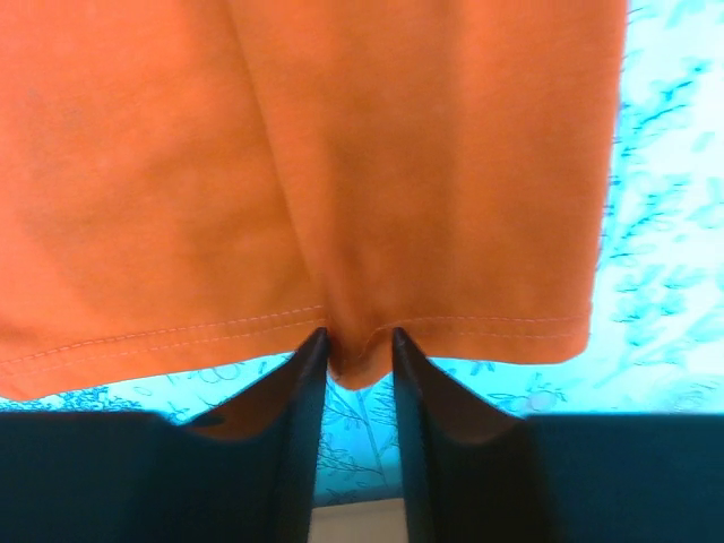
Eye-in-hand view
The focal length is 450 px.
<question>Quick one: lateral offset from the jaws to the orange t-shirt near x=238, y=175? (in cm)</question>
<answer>3.4 to the left</answer>
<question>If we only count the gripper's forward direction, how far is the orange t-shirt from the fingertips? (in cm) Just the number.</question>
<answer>2.2</answer>
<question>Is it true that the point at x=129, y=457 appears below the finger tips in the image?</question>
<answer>yes</answer>
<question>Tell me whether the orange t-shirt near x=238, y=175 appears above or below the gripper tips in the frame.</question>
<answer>above</answer>
